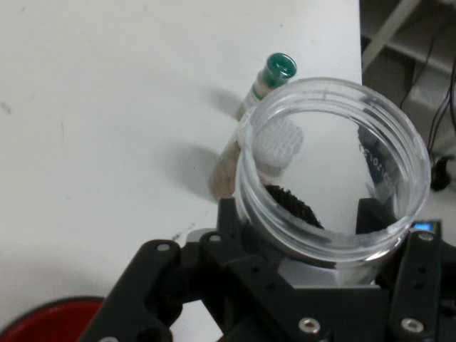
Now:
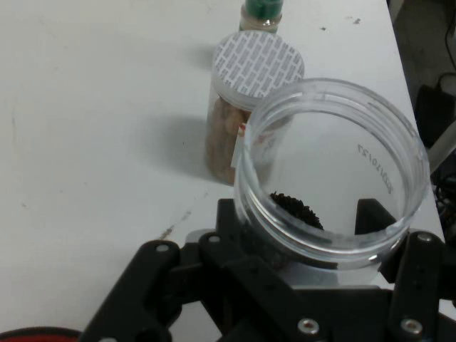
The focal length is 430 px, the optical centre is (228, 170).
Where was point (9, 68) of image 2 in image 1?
[63, 78]
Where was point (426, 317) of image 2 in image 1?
on the gripper
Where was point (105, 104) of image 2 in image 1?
[137, 124]
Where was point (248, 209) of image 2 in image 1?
moved
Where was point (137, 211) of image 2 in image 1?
[155, 216]
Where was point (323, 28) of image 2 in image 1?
hidden
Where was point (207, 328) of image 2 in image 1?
[197, 313]
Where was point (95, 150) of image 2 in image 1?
[126, 161]
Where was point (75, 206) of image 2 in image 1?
[107, 204]
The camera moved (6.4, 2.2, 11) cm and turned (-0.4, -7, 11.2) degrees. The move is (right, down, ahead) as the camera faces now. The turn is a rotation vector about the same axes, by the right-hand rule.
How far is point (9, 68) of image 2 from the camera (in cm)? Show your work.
Match in image 1: (63, 78)
Lens distortion: small
Corrected for the turn = (63, 78) rotated by (0.4, 7, -11.2) degrees = (106, 106)
Shift in x = 106 − 9 = 97 px
Pixels from centre = 106 − 228 = -122 px
Depth = (focal length × move right − pixels from centre × move ahead) / shift = (430 × 6.4 − (-122) × 11) / 97 = (2752 − (-1342)) / 97 = 4094 / 97 = 42.2 cm
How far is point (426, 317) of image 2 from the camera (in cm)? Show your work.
Match in image 1: it moves with the camera, so can't triangulate
Depth ≈ 9.9 cm
